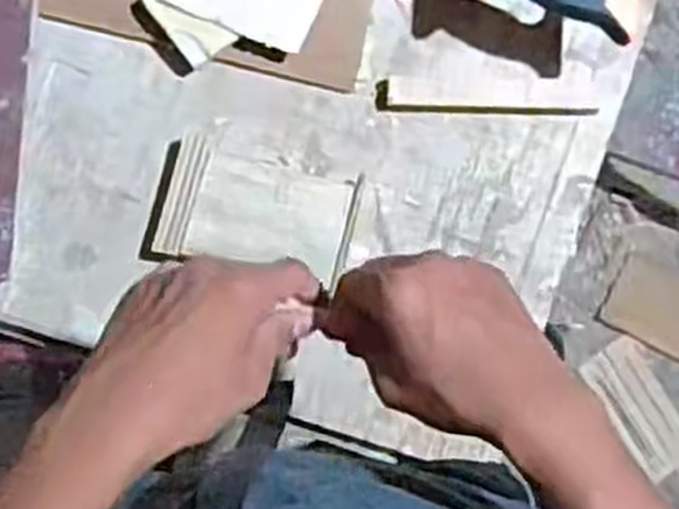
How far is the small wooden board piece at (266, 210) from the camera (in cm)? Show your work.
Edge pixels: (156, 191), (353, 241)
Physical size ~ 15.0 cm
Size in the image = sqrt((353 - 156)**2 + (241 - 191)**2) = 203 px
Focal length ~ 1000 px
Distance = focal length * physical size / size in the image = 1000 * 15.0 / 203 = 73.9 cm
